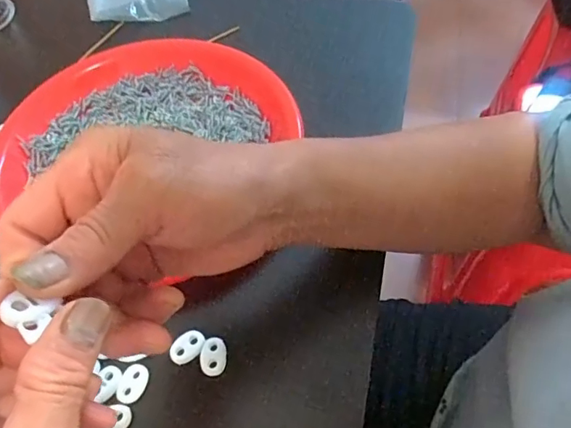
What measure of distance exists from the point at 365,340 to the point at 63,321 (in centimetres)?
26.7

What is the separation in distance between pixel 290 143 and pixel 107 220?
0.095 metres

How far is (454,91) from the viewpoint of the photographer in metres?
1.716

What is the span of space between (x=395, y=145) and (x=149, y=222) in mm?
154

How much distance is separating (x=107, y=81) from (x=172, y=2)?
0.400 ft

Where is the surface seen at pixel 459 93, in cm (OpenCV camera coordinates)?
(60.6, -41.8, 173.7)

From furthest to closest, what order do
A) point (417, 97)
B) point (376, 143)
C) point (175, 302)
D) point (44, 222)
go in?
point (417, 97)
point (376, 143)
point (175, 302)
point (44, 222)

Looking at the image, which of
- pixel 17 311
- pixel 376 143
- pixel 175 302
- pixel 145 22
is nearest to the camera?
pixel 17 311

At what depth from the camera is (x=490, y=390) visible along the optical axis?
34.3 cm

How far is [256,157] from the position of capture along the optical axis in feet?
0.760

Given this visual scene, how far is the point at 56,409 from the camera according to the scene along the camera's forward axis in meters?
0.160

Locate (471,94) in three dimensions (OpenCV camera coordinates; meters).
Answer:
(0.652, -0.418, 1.746)

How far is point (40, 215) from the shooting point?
0.202 m

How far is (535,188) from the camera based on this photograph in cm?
31.1

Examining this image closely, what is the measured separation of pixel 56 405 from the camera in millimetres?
161

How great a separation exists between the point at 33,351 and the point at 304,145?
0.479ft

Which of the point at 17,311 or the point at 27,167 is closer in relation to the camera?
the point at 17,311

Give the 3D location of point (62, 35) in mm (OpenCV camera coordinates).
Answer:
(-260, -208, 579)

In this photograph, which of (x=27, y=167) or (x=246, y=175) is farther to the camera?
(x=27, y=167)

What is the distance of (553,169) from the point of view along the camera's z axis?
11.70 inches

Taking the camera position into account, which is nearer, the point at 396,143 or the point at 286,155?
the point at 286,155

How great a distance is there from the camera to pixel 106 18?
1.549ft

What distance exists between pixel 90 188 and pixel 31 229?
0.028 meters
